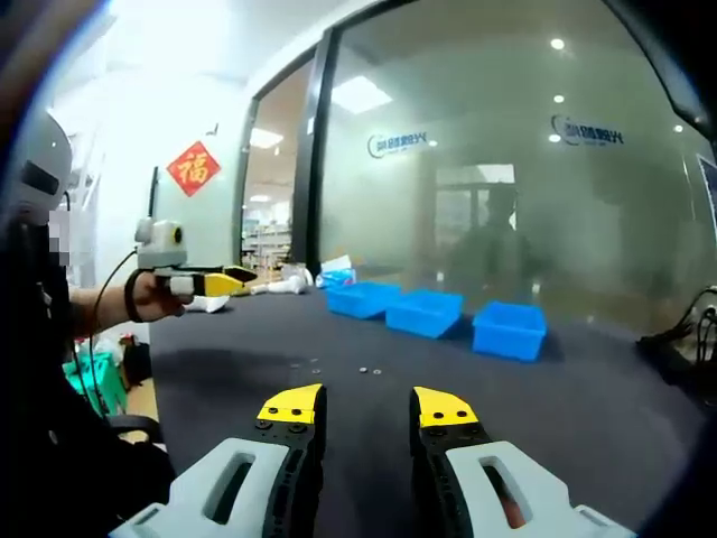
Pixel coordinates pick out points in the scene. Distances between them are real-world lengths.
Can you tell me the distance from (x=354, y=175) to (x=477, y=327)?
2.440 feet

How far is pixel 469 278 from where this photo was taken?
635mm

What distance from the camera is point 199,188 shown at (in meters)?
1.326

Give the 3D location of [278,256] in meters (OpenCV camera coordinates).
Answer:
(-0.575, -0.129, 1.418)

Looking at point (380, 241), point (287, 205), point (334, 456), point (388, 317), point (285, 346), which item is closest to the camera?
point (334, 456)

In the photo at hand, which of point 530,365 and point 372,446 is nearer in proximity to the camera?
point 372,446

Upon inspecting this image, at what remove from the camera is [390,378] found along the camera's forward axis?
273mm

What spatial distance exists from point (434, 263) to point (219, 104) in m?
2.026

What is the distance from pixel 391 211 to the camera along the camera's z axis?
0.778 metres

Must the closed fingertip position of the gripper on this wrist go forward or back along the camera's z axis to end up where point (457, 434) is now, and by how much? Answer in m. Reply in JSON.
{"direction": "back", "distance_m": 0.064}

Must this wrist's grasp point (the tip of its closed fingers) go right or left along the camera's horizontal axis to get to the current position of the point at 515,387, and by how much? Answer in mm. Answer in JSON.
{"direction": "right", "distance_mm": 167}

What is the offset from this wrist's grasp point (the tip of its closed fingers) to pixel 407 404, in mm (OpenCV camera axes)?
(28, 77, 91)

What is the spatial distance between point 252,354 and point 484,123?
2.623 ft

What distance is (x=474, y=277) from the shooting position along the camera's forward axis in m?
0.625

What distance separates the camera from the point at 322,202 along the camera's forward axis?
995mm

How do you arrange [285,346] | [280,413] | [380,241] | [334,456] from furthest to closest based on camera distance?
[380,241], [285,346], [334,456], [280,413]

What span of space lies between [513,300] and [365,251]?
53.1 cm

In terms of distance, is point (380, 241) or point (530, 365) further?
point (380, 241)

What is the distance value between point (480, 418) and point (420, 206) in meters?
0.636

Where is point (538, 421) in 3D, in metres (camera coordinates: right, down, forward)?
(0.167, 0.144, 0.156)

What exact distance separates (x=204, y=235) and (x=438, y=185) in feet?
5.295

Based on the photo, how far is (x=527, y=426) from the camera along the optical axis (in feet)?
0.509

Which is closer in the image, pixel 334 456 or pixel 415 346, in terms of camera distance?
pixel 334 456

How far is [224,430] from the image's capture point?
0.485 ft

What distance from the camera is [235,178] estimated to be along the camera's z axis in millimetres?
1525

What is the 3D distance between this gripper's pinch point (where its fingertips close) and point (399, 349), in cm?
24.3

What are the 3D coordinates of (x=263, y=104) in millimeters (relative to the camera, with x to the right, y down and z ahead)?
(-880, -1431, 1444)
